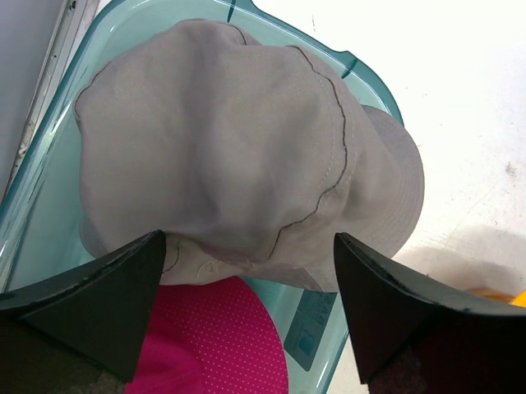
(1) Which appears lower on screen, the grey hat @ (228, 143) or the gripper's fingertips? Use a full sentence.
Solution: The gripper's fingertips are lower in the frame.
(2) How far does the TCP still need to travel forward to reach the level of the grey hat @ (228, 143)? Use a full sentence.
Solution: Only counting the approach direction, the grey hat @ (228, 143) is forward of the fingertip plane by 2.5 centimeters.
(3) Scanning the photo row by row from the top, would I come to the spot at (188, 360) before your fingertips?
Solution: No.
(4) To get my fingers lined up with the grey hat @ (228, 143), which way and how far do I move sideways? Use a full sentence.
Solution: Compared with the fingertips, the grey hat @ (228, 143) sits off to the side by 0.9 centimeters left.
